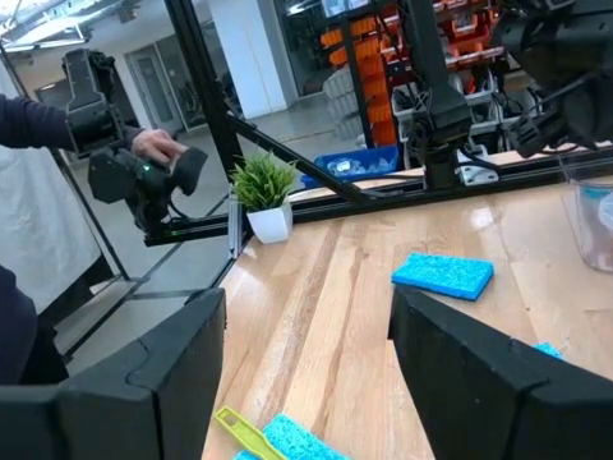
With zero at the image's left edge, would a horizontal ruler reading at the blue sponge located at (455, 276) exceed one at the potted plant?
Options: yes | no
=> yes
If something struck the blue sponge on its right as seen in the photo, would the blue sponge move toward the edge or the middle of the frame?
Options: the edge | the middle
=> the middle
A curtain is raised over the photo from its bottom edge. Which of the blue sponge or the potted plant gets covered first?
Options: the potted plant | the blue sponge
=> the blue sponge
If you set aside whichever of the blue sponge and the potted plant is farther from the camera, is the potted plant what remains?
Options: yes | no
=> no
